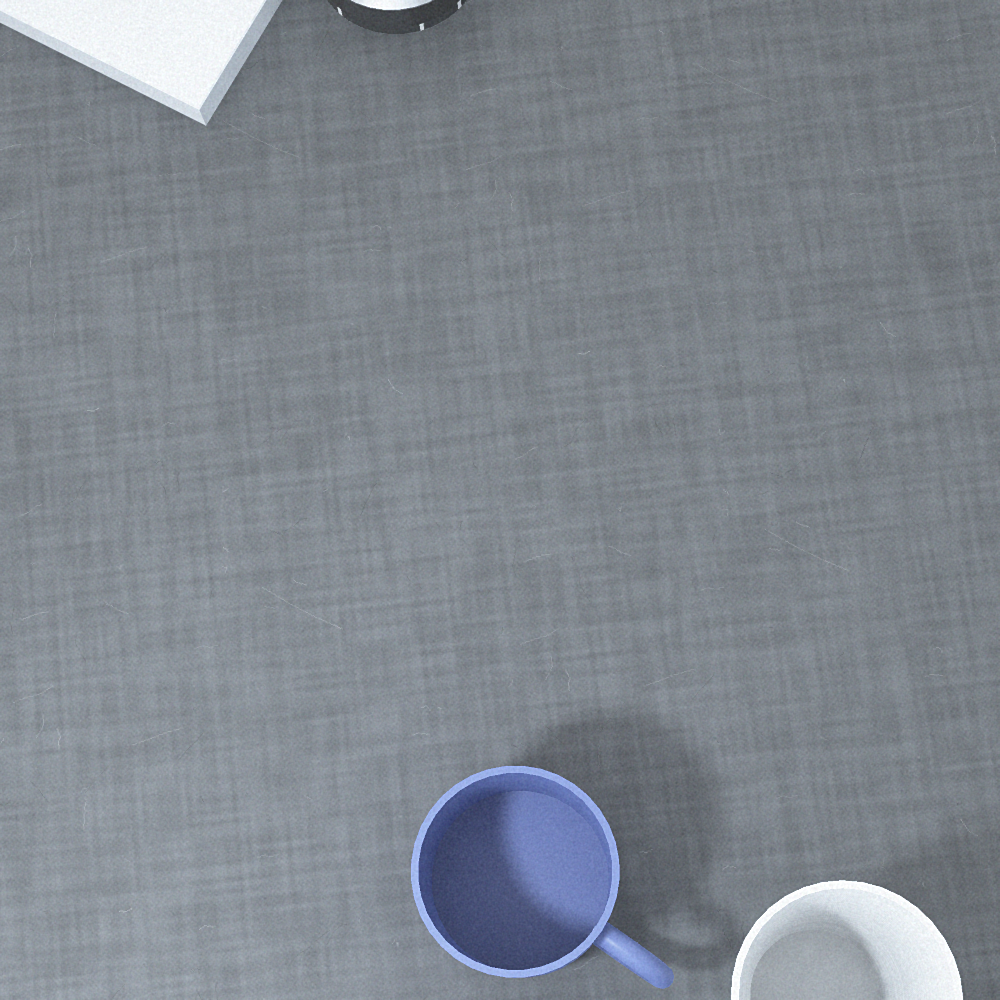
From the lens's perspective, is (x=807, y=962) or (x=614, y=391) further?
(x=614, y=391)

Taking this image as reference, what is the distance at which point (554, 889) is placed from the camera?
914 mm

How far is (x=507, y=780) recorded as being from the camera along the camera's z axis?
34.44 inches

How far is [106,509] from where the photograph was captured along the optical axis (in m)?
0.966

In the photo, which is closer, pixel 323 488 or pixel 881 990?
pixel 881 990

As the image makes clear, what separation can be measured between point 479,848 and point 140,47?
1.394ft

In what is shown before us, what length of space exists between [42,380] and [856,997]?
1.573 ft

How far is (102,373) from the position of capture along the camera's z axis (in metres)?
0.982

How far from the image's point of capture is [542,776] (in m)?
0.844

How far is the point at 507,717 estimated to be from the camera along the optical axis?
0.937 metres

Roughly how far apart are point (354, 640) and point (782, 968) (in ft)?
0.805

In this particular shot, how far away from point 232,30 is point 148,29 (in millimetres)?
42

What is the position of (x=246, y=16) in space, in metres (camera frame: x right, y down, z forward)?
(-0.125, -0.239, 1.001)

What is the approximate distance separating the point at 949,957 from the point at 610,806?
0.185 metres

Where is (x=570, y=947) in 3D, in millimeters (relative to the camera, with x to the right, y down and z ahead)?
(32, 201, 908)

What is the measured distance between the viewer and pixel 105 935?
92.0 centimetres

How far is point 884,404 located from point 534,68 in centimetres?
24.2

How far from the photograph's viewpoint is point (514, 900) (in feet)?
2.996

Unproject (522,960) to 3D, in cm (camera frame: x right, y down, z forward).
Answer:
(1.0, 20.7, 90.7)

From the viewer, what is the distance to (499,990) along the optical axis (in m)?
0.908

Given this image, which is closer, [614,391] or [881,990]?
[881,990]
